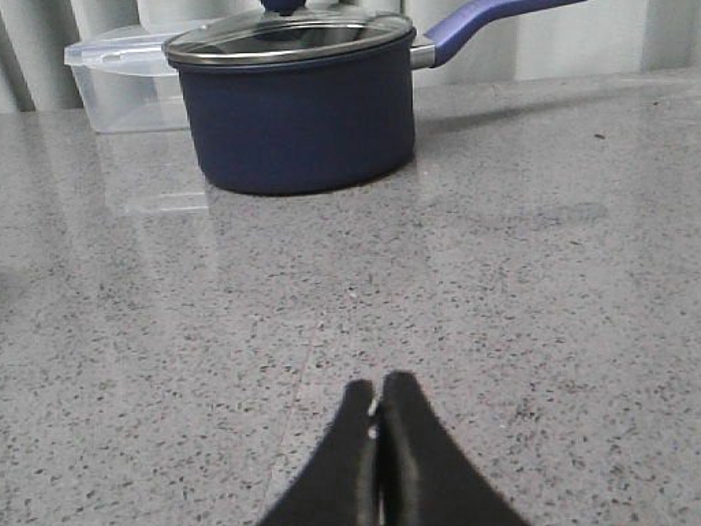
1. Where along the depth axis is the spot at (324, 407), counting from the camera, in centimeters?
Roughly 24.7 centimeters from the viewpoint.
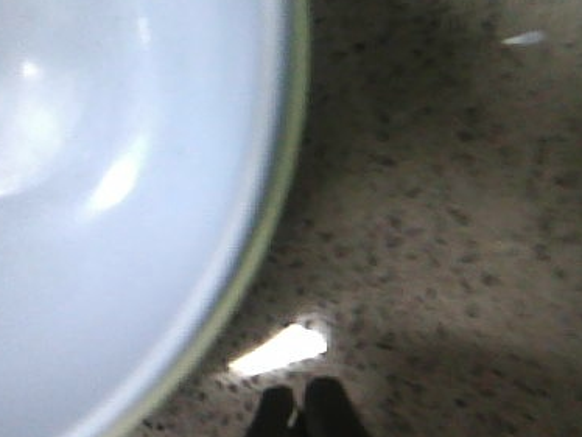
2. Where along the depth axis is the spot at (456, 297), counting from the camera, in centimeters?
Roughly 15.2 centimeters from the viewpoint.
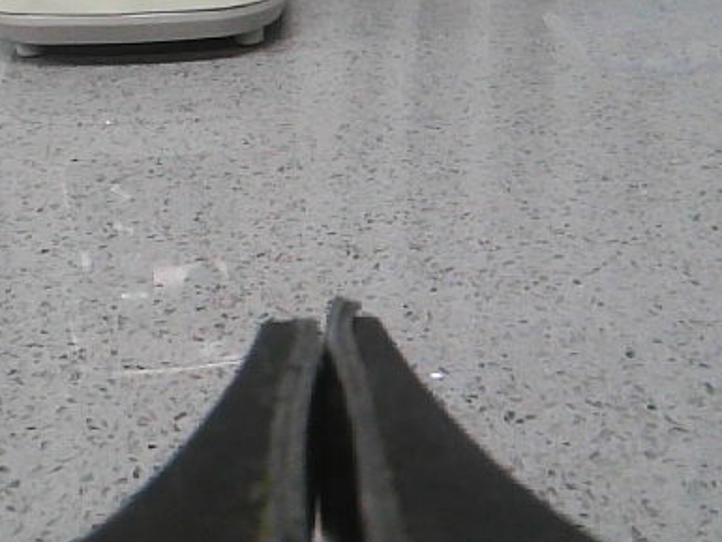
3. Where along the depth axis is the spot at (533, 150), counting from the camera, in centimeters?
Roughly 34.4 centimeters from the viewpoint.
